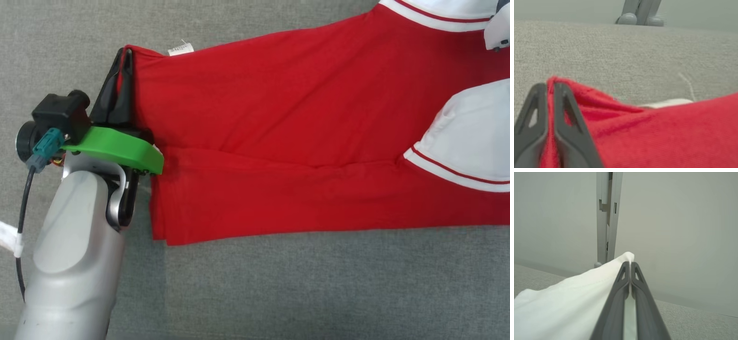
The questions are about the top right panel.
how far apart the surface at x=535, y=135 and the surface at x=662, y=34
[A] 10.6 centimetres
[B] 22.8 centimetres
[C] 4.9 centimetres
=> [B] 22.8 centimetres
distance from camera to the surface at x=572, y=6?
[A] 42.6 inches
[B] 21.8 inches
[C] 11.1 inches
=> [B] 21.8 inches
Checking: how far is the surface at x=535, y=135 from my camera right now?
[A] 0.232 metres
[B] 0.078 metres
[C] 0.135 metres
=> [B] 0.078 metres
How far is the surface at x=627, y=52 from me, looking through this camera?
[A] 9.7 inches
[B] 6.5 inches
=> [A] 9.7 inches
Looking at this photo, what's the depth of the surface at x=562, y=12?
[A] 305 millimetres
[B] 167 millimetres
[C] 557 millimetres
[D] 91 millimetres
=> [C] 557 millimetres
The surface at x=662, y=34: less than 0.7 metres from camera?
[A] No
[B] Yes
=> [B] Yes
